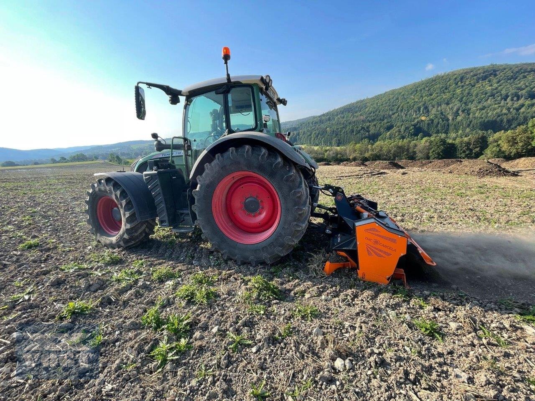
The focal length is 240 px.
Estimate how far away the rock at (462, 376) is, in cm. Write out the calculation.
Edges: (452, 371), (468, 380)
Real size: about 12.4 cm
Size in pixels = sqrt((468 - 452)^2 + (380 - 371)^2) = 18 px
Depth = focal length * real size / size in pixels = 240 * 12.4 / 18 = 165.3 cm
